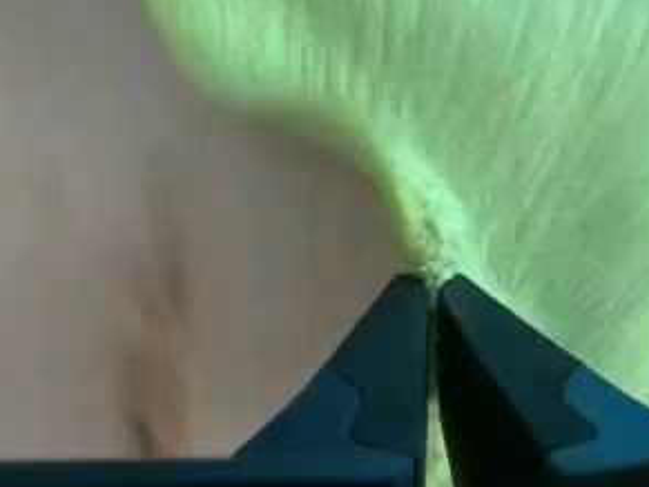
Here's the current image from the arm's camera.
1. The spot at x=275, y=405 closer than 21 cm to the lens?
yes
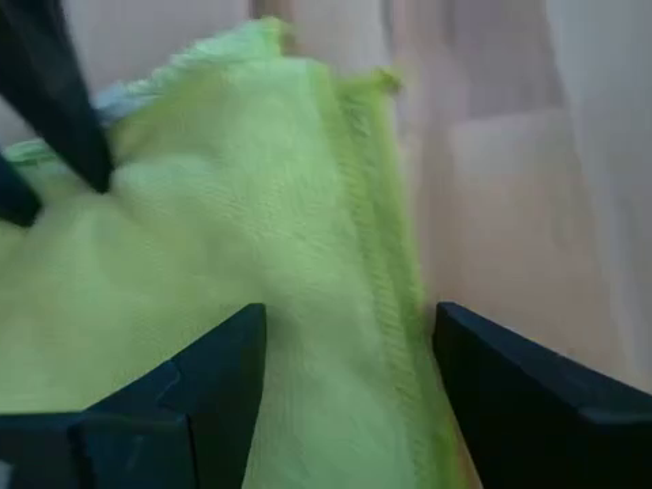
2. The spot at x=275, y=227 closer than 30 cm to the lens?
yes
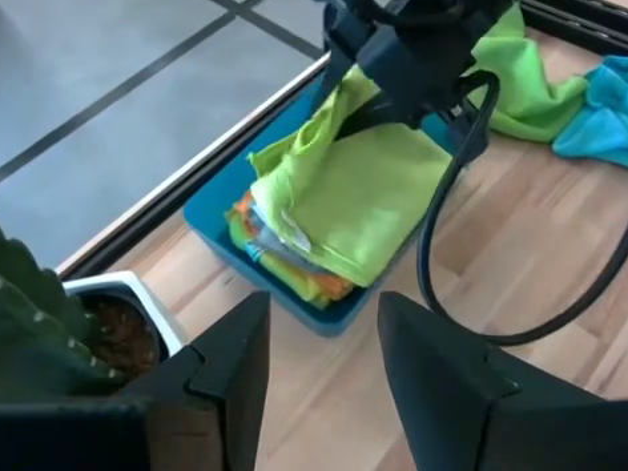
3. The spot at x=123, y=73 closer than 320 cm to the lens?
yes
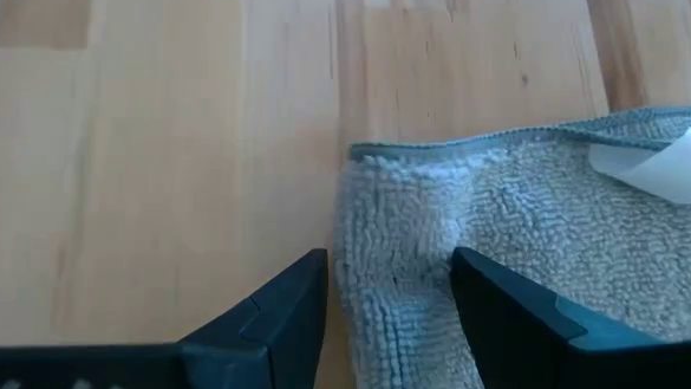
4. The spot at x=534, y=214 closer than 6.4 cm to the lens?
no
